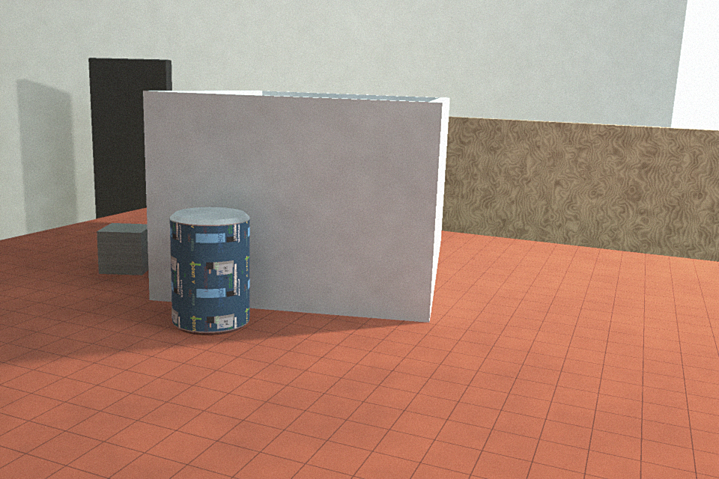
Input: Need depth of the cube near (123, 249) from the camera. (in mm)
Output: 832 millimetres.
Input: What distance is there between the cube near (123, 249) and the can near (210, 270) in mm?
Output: 249 millimetres.
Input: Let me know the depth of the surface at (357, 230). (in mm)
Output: 698 millimetres.
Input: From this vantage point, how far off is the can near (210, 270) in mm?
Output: 632 millimetres.
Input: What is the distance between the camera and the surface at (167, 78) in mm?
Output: 2936 millimetres.
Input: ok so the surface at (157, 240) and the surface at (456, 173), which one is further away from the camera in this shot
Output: The surface at (456, 173).
